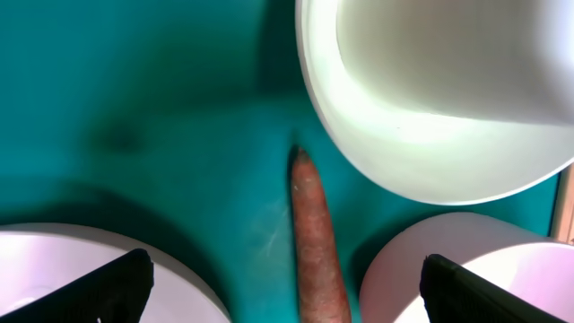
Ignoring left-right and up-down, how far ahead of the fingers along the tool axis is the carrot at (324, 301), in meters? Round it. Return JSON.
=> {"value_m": 0.03}
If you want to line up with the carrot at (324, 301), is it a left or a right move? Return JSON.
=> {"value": "right"}
